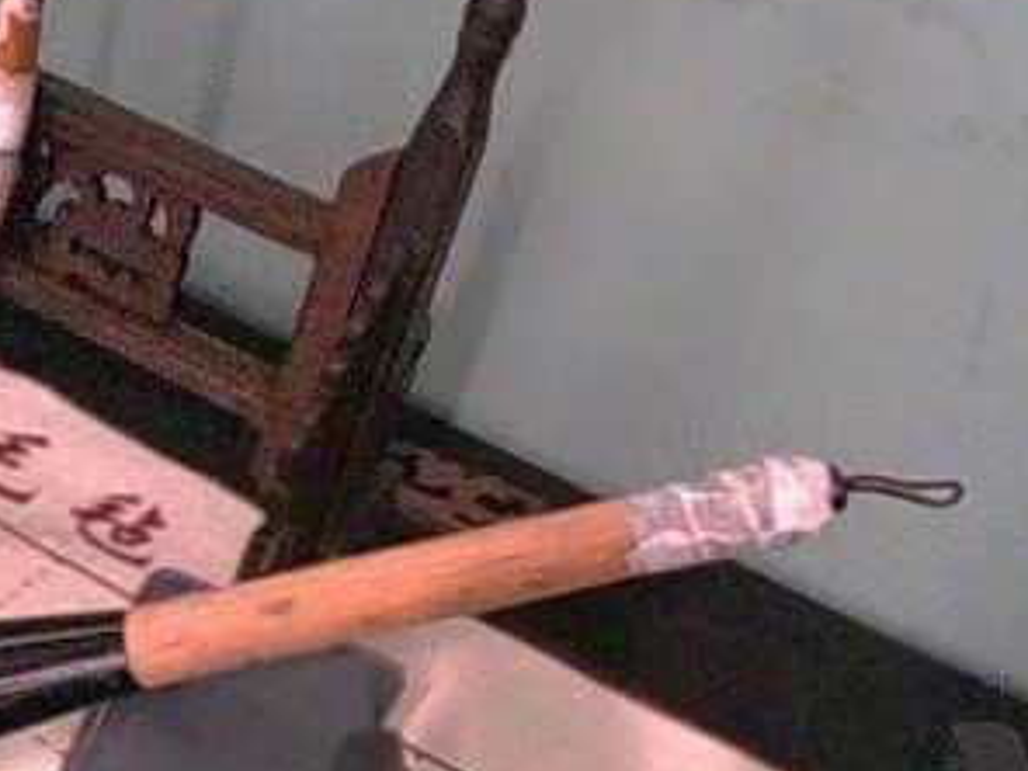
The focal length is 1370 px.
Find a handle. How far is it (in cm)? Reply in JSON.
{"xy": [776, 501], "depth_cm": 21.8}
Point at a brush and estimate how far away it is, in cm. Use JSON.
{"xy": [5, 95], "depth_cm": 30.5}
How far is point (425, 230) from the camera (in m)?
0.301
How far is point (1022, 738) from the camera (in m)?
0.424
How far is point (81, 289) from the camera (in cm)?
33.3
